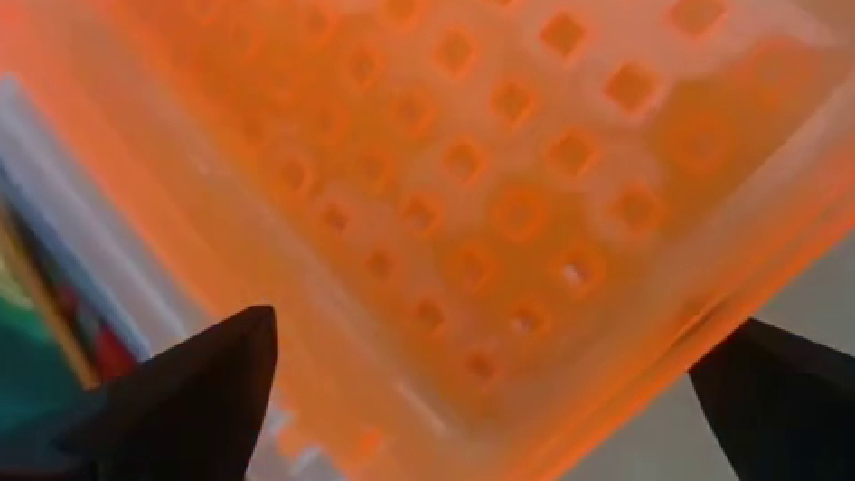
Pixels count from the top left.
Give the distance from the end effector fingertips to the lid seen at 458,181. roughly 4.2 cm
